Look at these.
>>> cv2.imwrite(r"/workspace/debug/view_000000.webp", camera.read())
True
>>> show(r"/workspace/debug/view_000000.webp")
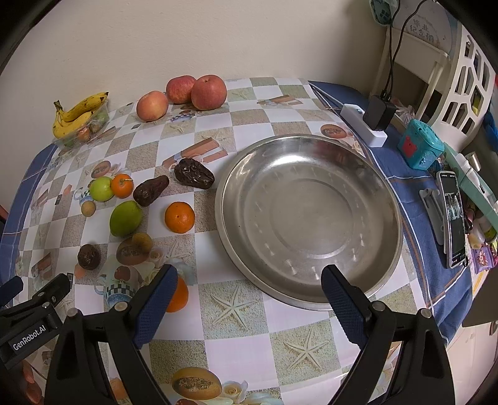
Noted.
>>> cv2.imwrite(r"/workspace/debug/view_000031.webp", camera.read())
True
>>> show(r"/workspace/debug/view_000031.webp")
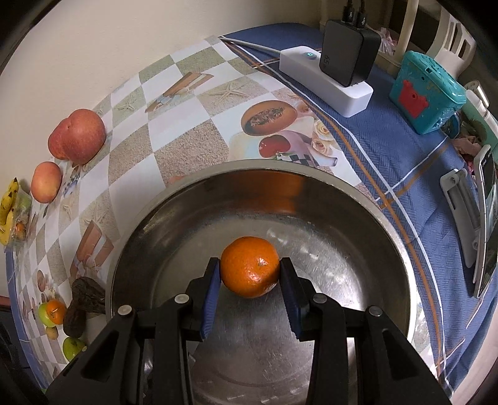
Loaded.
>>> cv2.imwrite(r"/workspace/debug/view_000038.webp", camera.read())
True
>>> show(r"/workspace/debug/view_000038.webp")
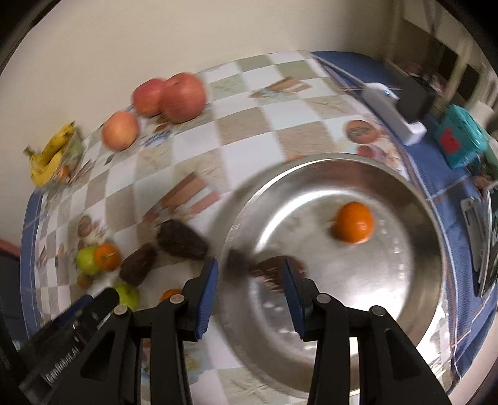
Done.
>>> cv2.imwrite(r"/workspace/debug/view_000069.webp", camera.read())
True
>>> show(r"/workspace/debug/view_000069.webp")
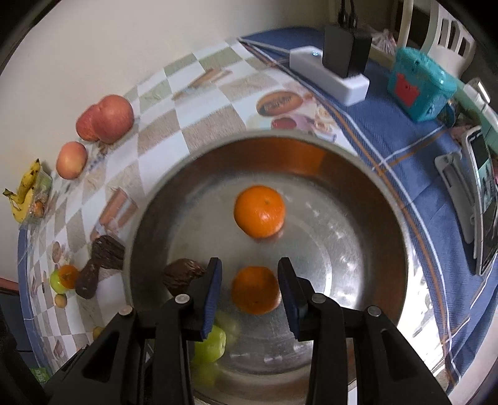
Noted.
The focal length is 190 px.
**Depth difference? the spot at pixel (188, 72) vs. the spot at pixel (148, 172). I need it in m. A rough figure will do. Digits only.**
0.06

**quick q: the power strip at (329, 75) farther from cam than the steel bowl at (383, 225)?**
yes

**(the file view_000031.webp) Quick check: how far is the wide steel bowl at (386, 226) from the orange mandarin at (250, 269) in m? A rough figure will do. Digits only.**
0.09

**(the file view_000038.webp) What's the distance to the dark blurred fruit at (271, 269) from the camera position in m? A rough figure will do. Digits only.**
0.15

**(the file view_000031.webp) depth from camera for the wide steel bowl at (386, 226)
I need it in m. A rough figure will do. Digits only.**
0.10

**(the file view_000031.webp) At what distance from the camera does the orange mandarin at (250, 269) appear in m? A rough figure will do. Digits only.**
0.10

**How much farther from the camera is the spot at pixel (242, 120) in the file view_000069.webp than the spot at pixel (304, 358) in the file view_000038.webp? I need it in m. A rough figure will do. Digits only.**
0.05

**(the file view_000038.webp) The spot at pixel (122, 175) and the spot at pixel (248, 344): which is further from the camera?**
spot at pixel (122, 175)

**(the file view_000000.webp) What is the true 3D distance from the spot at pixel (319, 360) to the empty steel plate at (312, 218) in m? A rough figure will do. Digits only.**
0.17

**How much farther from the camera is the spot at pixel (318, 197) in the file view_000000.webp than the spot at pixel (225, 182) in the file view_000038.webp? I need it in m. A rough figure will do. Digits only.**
0.03

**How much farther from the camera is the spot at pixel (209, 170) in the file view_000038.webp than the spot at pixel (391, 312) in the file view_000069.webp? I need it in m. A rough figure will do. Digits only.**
0.12

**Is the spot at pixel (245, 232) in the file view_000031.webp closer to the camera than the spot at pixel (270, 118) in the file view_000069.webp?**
yes

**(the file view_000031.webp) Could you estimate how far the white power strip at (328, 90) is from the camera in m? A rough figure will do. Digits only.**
0.15

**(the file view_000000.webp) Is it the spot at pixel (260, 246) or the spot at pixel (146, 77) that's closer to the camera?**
spot at pixel (260, 246)

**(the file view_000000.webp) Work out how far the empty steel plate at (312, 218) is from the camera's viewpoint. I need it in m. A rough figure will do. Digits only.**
0.22

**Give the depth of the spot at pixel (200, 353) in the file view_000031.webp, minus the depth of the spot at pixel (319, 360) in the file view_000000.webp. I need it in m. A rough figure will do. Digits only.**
-0.02

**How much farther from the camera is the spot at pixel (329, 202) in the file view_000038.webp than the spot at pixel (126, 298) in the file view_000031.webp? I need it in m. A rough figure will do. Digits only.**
0.06

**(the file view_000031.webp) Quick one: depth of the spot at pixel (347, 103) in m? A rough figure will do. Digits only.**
0.14

